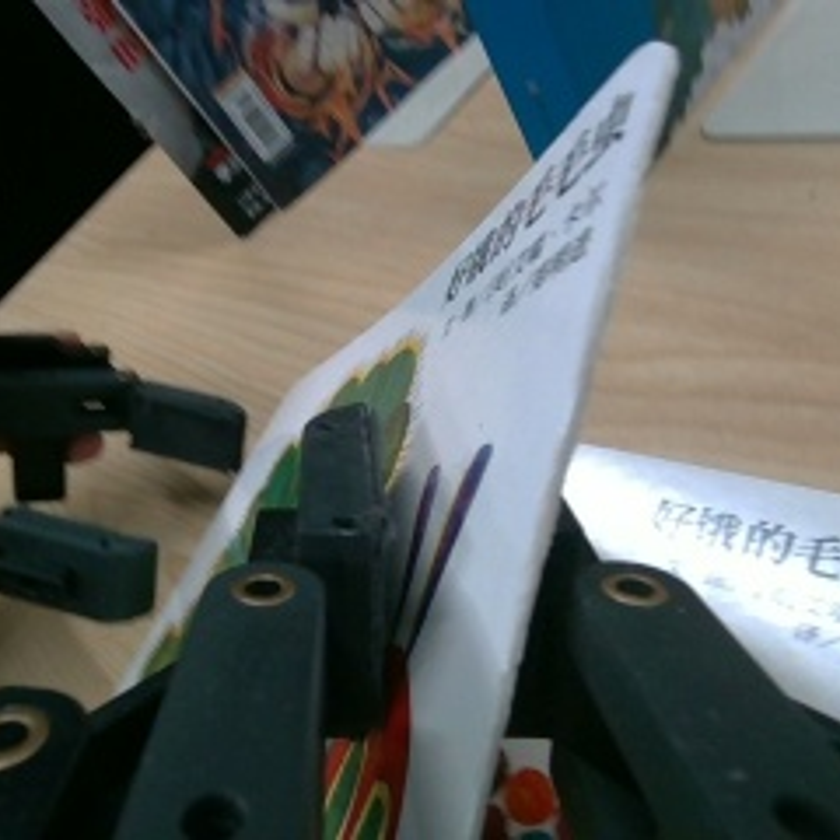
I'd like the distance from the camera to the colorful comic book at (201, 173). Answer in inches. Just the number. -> 15
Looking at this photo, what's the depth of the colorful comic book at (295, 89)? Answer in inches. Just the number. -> 15
